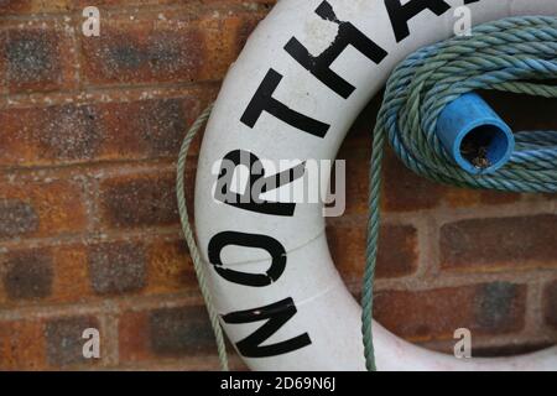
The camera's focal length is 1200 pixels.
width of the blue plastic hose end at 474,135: 0.06 meters.
